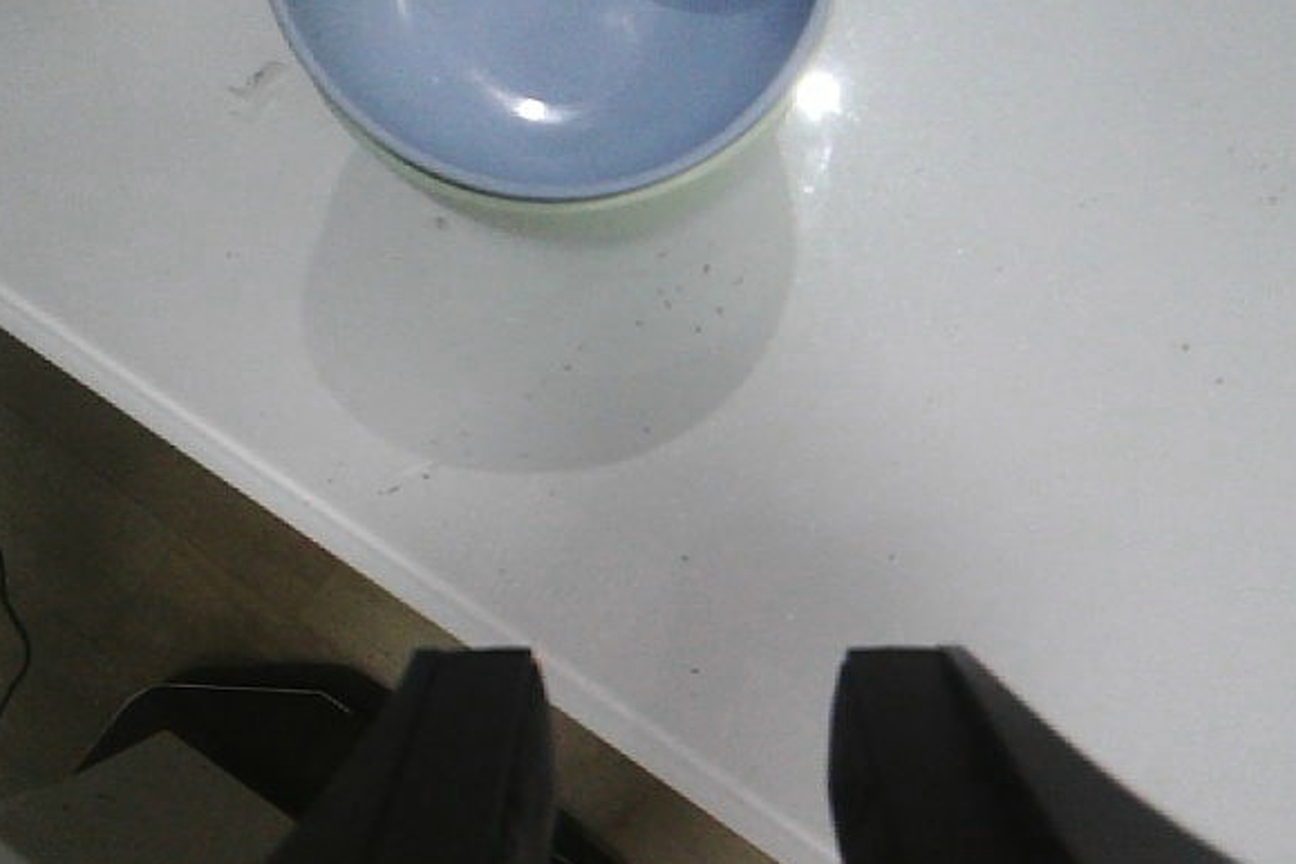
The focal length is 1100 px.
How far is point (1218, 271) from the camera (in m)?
0.31
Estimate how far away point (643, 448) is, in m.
0.30
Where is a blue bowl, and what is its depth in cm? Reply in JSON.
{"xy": [524, 59], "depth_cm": 33.5}
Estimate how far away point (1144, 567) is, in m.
0.29
